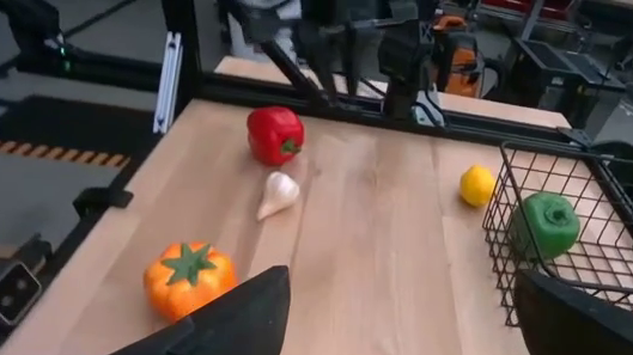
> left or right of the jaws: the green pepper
Going by the photo, right.
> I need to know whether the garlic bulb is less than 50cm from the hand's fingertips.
Yes.
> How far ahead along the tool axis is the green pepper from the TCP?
Close to 35.6cm.
